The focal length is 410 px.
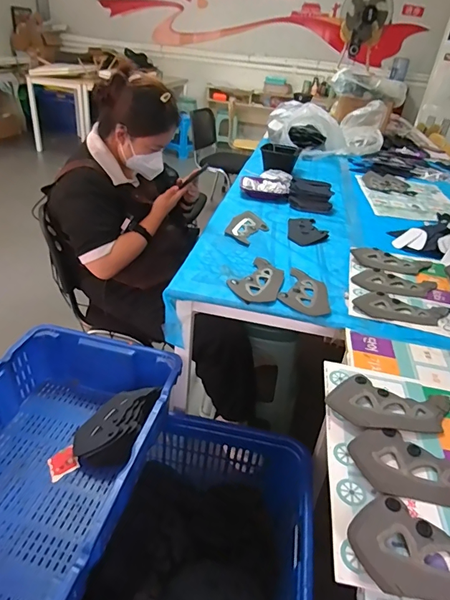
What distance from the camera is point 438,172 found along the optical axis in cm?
235.8

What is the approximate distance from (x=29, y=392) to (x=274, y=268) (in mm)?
752

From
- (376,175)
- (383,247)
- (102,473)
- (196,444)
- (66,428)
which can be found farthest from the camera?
(376,175)

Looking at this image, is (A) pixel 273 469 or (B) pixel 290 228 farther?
(B) pixel 290 228

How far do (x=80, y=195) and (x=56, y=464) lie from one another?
734mm

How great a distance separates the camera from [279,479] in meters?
1.12

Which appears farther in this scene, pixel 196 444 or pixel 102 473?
pixel 196 444

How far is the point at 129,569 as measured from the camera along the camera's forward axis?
0.91 meters

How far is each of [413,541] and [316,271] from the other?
73.4 centimetres

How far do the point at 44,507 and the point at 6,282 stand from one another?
63.79 inches

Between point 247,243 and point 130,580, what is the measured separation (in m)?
0.90

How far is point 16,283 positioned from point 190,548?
1711 mm

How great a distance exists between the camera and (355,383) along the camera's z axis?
74.2 cm

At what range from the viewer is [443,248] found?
1.29 metres

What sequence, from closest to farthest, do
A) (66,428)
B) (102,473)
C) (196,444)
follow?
(102,473) → (66,428) → (196,444)

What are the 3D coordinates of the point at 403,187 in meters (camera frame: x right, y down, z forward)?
(0.877, -0.550, 2.017)

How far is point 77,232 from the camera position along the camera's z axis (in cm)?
122.9

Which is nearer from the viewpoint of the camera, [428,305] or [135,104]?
[428,305]

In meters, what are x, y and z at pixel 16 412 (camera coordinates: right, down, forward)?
(-0.549, 0.297, 1.081)

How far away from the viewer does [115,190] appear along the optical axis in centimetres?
123.6

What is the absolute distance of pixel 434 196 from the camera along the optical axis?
1945 mm

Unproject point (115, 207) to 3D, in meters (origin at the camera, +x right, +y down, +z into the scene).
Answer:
(-0.329, -0.277, 1.238)

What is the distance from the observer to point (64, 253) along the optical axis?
4.262 ft
